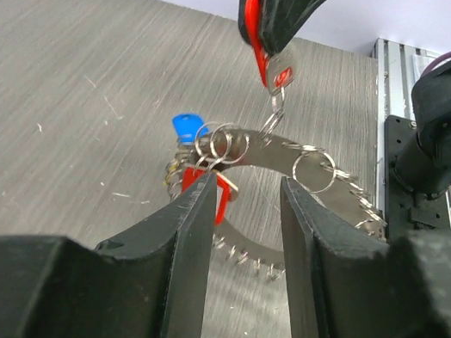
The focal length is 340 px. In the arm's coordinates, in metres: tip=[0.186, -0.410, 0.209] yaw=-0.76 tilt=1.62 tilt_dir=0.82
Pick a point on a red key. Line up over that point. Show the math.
Red key: pixel (253, 21)
Where the gripper would land: (222, 312)
Offset right in the picture ≈ -0.004 m
Offset up in the picture ≈ 0.031 m
Picture right, in the arm's axes = (cos(yaw), sin(yaw)) = (cos(-0.76), sin(-0.76)) = (0.725, -0.689)
Picture up, in the arm's axes = (-sin(yaw), cos(yaw)) = (0.689, 0.725)
Move = offset right · picture right + offset up · picture up = -0.004 · (0.725, -0.689) + 0.031 · (0.689, 0.725) = (0.018, 0.025) m
Target = tip + move = (0.186, -0.410) + (0.018, 0.025) = (0.204, -0.385) m
Distance to move = √(0.018² + 0.025²) = 0.031 m
Lined up already (within 0.02 m)? 0.031 ≥ 0.02, so no
